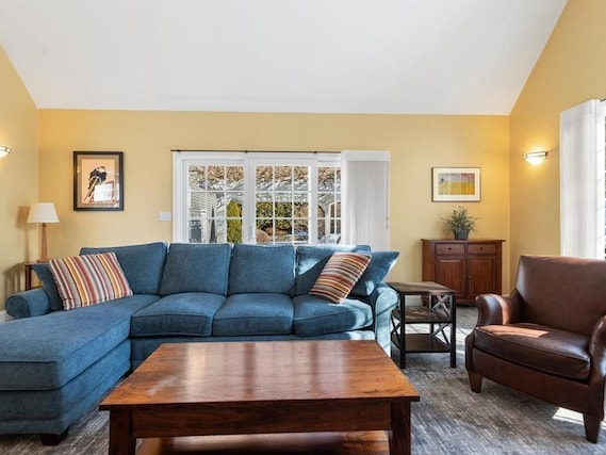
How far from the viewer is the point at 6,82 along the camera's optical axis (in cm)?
389

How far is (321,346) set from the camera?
6.38ft

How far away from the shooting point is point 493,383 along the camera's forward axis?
8.07 ft

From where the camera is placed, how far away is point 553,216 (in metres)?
4.05

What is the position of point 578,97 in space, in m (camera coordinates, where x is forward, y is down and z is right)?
(3.66, -1.35, 2.87)

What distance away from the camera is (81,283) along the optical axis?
8.78ft

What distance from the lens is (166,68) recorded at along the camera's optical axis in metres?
4.09

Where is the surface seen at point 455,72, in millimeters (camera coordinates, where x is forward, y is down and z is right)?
(4316, -1907, 1878)

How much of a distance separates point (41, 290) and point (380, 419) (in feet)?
8.71

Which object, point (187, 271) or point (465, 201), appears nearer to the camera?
point (187, 271)

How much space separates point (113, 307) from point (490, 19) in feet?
15.3

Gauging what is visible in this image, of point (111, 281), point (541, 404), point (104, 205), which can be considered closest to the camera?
point (541, 404)

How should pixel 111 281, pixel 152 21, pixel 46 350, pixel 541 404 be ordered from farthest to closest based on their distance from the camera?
1. pixel 152 21
2. pixel 111 281
3. pixel 541 404
4. pixel 46 350

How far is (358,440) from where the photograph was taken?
4.99ft

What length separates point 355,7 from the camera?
3.61m

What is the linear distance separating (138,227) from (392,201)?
3.40m

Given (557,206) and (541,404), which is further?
(557,206)

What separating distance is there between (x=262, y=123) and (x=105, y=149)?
2.06 metres

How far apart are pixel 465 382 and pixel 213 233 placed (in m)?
3.37

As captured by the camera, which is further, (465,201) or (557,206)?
(465,201)

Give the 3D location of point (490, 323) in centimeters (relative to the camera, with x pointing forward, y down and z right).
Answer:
(234, 64, 125)

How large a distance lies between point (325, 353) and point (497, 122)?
4488 mm

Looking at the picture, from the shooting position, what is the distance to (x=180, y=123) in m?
4.55
